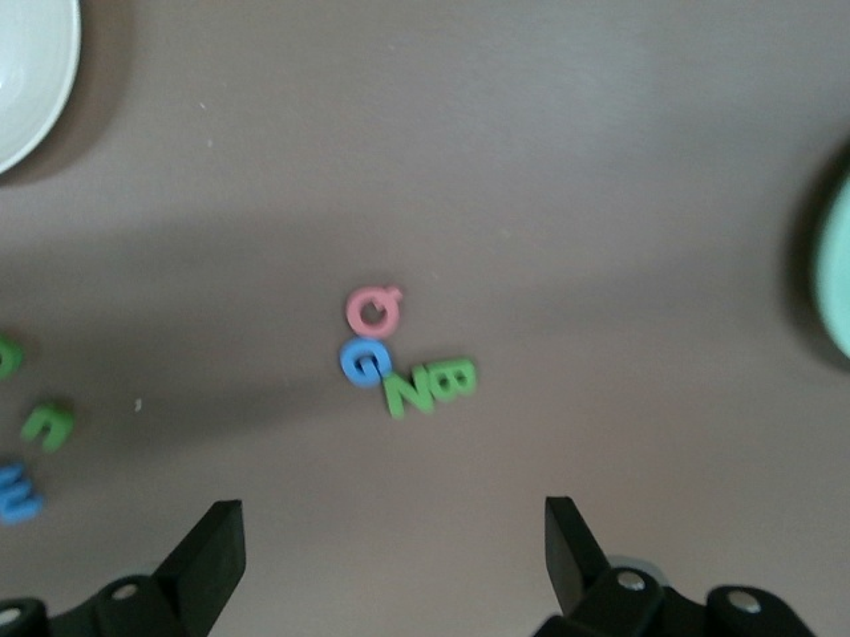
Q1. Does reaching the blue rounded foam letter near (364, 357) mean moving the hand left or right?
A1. Easy: left.

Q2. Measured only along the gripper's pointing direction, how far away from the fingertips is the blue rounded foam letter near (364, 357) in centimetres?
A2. It's 18.3 centimeters.

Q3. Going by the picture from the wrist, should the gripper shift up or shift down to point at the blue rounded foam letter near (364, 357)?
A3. The gripper should go up.

